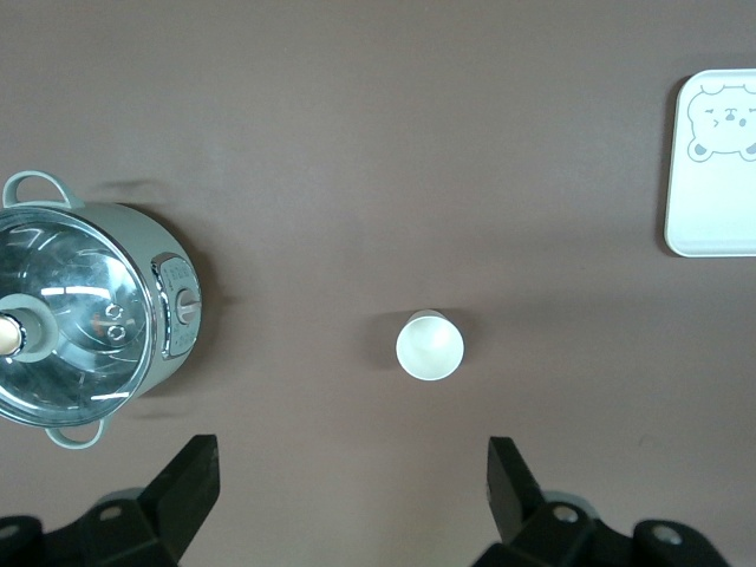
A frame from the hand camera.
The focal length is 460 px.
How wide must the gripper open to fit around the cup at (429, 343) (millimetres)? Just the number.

75

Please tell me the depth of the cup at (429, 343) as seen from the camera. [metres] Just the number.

0.518

